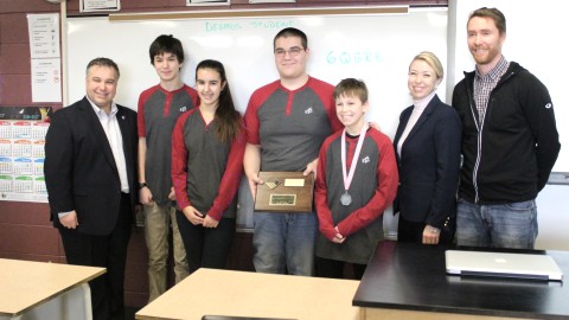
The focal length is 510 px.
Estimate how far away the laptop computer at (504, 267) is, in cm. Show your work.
Opposite edges: (445, 262), (560, 268)
Physical size: about 35.6 cm
Size in the image = sqrt((560 - 445)^2 + (268 - 262)^2) = 115 px
Distance from the camera = focal length * physical size / size in the image = 510 * 35.6 / 115 = 157.9 cm
